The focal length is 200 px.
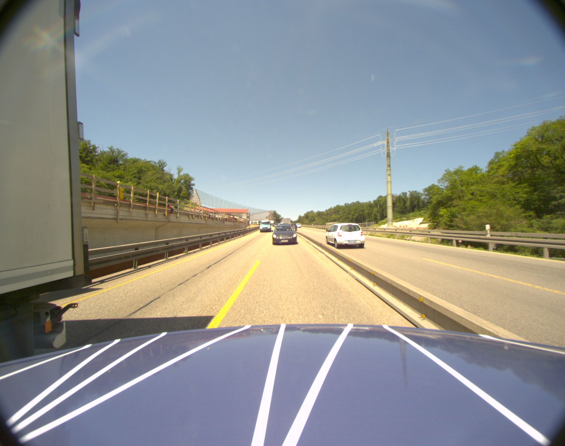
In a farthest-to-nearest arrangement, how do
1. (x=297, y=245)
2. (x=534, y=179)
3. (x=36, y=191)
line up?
(x=534, y=179), (x=297, y=245), (x=36, y=191)

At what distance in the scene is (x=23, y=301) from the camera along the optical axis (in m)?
1.50

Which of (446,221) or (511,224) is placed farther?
(446,221)

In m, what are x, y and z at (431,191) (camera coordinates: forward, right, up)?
(71.90, 53.76, 12.05)

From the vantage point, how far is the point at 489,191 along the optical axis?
2002 inches

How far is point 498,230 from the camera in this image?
3667cm

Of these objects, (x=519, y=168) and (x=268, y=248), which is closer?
(x=268, y=248)

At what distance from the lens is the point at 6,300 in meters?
1.44

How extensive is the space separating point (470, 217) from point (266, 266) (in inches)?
2296

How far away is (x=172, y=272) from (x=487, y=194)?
71105 millimetres

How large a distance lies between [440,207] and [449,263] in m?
81.2

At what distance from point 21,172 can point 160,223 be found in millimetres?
17190

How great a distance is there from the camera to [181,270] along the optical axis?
7585 mm

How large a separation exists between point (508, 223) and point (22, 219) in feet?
190

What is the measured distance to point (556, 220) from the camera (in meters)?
31.3

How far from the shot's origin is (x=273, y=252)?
38.4 ft

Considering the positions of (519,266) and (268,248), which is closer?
(519,266)

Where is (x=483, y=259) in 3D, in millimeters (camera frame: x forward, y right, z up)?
(7853, 7894, -1368)

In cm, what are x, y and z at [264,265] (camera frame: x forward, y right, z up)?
(813, -80, -163)

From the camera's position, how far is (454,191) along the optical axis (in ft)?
195

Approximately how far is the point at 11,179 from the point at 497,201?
6890 cm

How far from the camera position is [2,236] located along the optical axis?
145 centimetres

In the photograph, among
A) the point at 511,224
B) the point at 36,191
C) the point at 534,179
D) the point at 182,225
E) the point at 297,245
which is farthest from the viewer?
the point at 534,179
